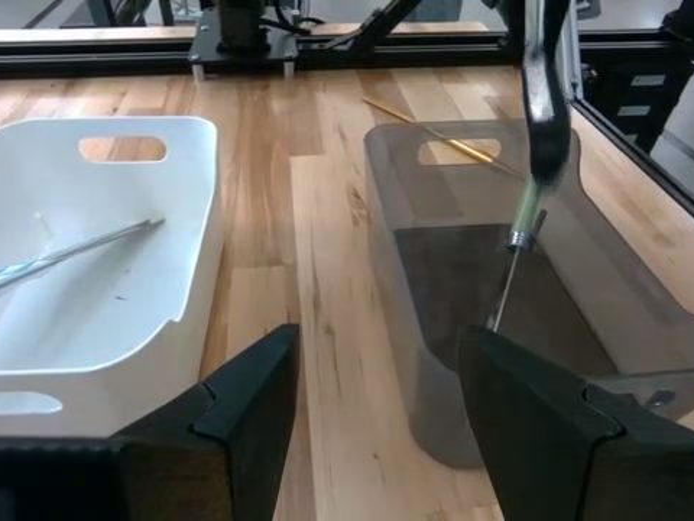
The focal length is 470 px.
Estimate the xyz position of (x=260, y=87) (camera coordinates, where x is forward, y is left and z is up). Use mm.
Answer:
(540, 99, 199)

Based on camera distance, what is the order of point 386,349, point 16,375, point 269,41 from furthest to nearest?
point 269,41 → point 386,349 → point 16,375

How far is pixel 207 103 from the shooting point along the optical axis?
1.665ft

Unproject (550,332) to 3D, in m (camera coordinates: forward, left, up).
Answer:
(0.281, -0.122, -0.043)

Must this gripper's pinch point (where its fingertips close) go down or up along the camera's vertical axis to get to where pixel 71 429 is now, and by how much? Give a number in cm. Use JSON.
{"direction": "down", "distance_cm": 4.9}

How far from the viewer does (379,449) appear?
226 mm

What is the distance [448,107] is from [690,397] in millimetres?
396

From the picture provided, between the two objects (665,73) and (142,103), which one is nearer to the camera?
(142,103)

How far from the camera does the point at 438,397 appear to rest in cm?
17.7

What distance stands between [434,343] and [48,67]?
1.845ft

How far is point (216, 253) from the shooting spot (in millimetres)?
300

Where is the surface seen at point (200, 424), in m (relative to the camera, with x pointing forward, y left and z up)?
(0.060, 0.019, -0.021)

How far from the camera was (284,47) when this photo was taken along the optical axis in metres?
0.57

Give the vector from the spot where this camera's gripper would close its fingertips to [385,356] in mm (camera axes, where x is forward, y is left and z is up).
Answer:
(157, -13, -35)

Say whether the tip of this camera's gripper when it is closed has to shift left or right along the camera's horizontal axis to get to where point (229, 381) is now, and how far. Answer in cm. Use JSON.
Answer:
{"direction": "left", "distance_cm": 2.8}

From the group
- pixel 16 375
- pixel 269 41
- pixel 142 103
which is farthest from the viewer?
pixel 269 41

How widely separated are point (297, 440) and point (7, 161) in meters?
0.25

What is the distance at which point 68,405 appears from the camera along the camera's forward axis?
0.581 feet

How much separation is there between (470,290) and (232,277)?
0.517ft

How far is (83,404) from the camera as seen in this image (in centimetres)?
17.7

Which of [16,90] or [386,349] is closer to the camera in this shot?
[386,349]

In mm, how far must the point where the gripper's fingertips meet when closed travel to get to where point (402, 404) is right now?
147

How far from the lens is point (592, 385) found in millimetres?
74

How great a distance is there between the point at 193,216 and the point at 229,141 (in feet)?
0.49

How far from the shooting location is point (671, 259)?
0.33 metres

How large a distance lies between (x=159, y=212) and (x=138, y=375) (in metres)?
0.18

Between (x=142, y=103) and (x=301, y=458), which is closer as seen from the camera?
(x=301, y=458)
